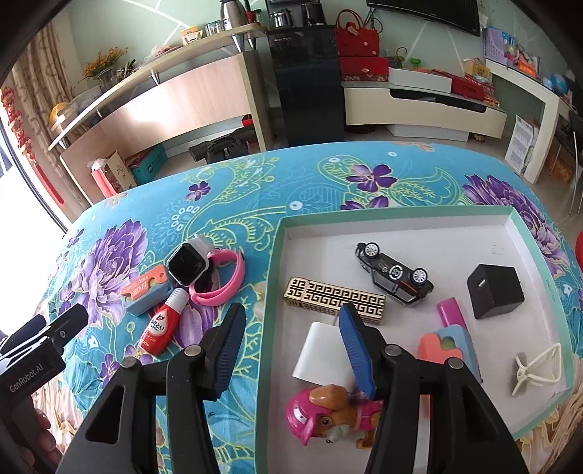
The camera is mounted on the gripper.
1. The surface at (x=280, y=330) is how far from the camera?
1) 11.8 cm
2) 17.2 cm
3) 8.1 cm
2) 17.2 cm
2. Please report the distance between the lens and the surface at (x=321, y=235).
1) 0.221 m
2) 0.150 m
1) 0.221 m
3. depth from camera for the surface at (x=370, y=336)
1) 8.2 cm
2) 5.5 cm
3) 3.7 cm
1) 8.2 cm
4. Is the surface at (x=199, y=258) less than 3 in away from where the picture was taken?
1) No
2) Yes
1) No
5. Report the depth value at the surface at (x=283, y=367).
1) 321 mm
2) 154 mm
2) 154 mm
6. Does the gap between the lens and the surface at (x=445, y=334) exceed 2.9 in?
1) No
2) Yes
2) Yes
